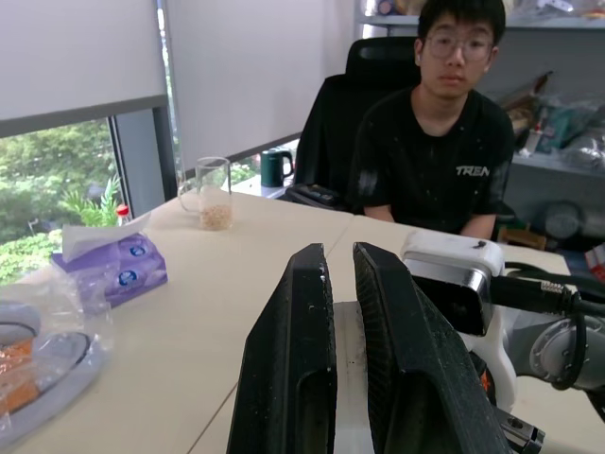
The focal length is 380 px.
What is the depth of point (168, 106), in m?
1.00
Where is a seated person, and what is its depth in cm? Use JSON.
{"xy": [445, 151], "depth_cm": 94.4}
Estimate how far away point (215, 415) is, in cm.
35.1
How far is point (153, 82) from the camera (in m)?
0.89
